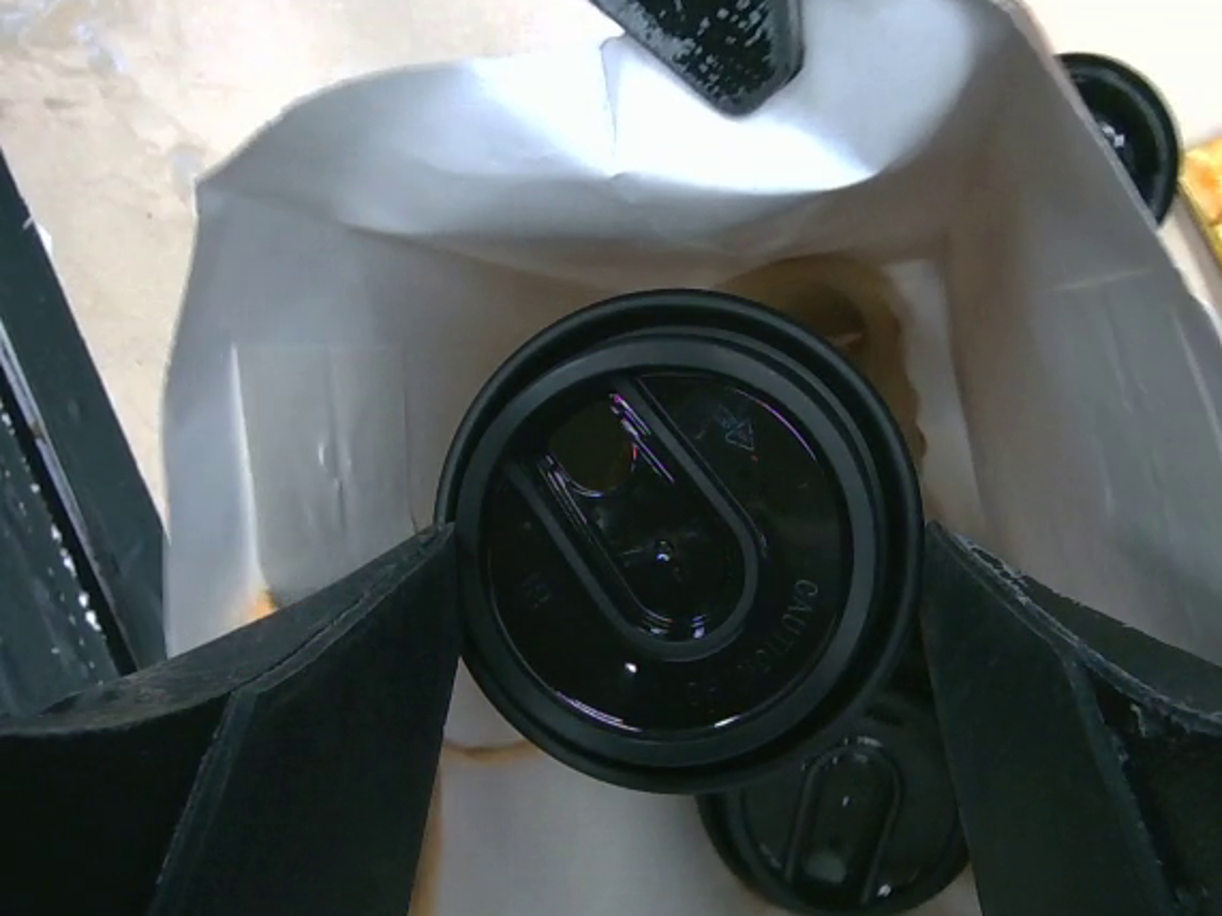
what move in the camera's directions, left/right, up/down and forward/back, gets the black lid at [677, 495] to where the paper bag at [326, 461] is?
(a) left by 56 mm; up by 6 mm; back by 3 mm (b) right by 56 mm; up by 6 mm; back by 3 mm
(a) left by 56 mm; up by 6 mm; back by 3 mm

In this gripper camera view, is the black lid at [677, 495] too wide to fit between fingers that open to 140 mm?
(a) Yes (b) No
(b) No

